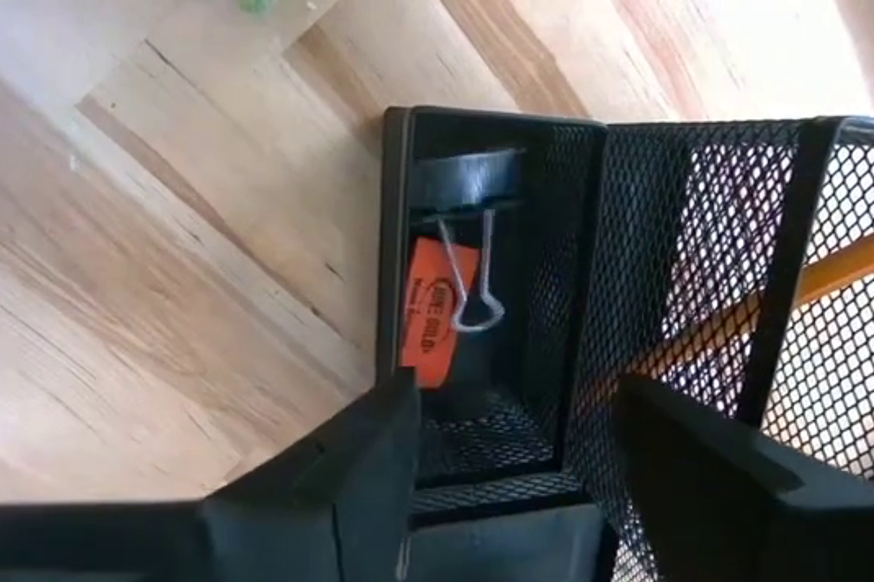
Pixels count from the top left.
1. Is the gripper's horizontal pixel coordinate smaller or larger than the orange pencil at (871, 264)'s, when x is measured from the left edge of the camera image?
smaller
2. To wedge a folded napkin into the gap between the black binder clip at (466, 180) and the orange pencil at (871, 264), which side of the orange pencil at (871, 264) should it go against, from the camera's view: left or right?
left
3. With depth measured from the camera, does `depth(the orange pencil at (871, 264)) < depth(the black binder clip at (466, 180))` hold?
yes
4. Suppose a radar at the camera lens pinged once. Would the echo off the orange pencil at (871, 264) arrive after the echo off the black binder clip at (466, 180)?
no
